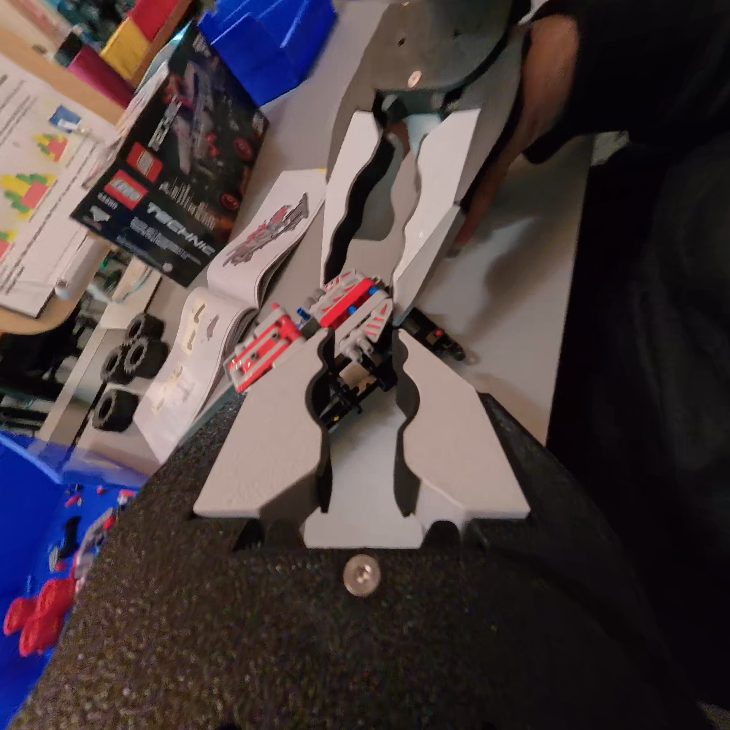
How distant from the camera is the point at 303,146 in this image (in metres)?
0.427

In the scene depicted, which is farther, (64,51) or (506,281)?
(64,51)

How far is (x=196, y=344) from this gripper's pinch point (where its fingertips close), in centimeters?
29.3

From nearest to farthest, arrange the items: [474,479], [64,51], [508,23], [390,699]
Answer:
[390,699], [474,479], [508,23], [64,51]

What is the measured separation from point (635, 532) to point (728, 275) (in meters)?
0.149

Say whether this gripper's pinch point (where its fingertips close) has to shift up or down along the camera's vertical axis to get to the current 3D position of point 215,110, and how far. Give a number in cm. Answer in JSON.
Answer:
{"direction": "up", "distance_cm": 34.4}

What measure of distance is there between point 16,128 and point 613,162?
2.152ft

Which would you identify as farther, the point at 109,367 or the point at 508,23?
the point at 109,367

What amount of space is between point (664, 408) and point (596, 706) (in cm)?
19.9

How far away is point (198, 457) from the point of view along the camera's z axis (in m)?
0.074

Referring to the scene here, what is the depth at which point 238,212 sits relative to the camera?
0.457m

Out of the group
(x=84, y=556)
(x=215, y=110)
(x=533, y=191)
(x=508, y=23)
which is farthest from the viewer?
(x=215, y=110)

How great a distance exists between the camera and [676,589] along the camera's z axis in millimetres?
170

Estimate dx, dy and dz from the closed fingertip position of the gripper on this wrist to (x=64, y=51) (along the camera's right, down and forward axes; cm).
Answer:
(-45.2, -45.7, 30.8)

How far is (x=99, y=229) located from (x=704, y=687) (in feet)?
2.069

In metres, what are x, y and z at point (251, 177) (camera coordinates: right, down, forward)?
(-0.176, -0.292, 0.477)

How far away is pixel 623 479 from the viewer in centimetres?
19.3

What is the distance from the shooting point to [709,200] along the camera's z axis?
14.8 cm

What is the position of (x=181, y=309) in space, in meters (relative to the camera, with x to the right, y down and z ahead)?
(-0.263, -0.079, 0.439)

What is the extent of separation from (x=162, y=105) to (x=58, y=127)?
16.4cm

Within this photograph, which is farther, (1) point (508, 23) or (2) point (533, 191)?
(2) point (533, 191)

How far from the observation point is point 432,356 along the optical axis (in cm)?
11.3

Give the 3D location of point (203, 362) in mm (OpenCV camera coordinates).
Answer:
(-184, -3, 350)

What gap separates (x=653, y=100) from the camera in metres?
0.172

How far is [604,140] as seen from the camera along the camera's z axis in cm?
23.0

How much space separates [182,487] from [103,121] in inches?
23.76

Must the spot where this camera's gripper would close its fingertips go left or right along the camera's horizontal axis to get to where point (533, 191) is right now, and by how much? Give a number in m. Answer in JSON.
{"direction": "right", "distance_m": 0.123}
